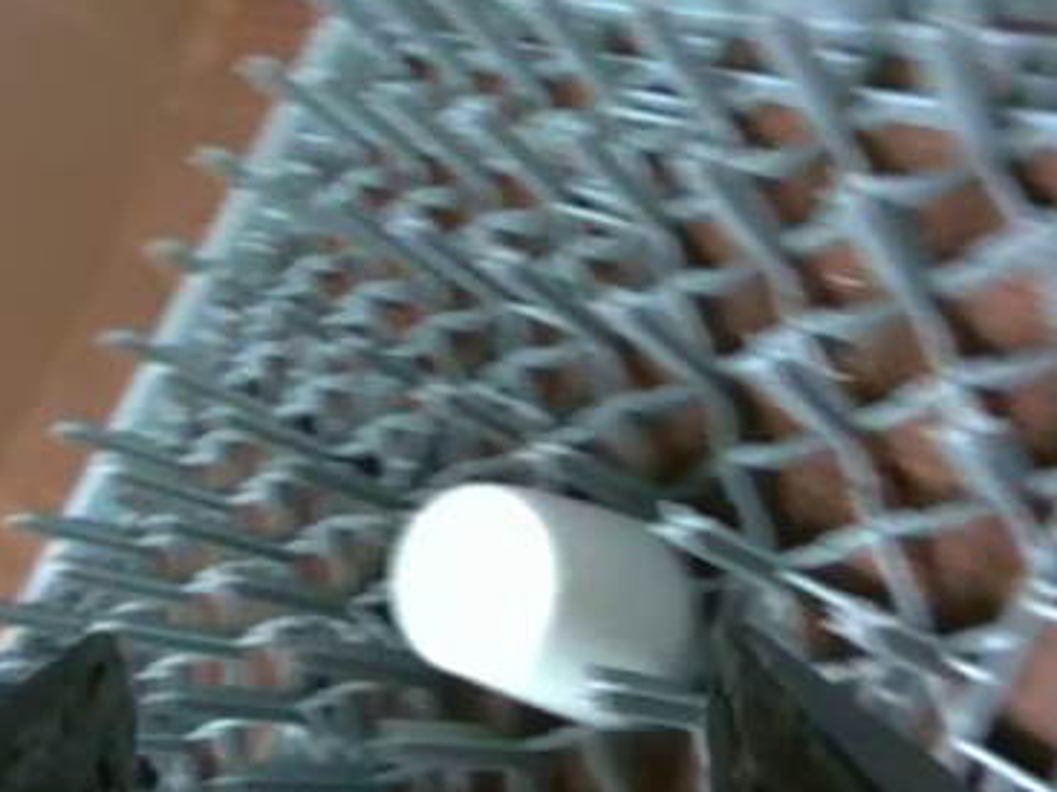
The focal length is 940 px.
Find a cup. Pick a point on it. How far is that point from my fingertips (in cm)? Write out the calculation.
Where the fingertips would meet: pixel (399, 713), depth ≈ 9.5 cm
Cup: pixel (532, 596), depth ≈ 27.2 cm
Forward = object depth - fingertip depth = 27.2 - 9.5 = 17.7 cm
Right of the fingertips ≈ 3.8 cm
Down from the fingertips ≈ 3.1 cm
Total distance = sqrt(forward^2 + right^2 + down^2) = sqrt(17.7^2 + 3.8^2 + 3.1^2) = 18.4 cm
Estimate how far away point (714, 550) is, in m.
0.329
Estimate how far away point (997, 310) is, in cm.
30.8
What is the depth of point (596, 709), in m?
0.291
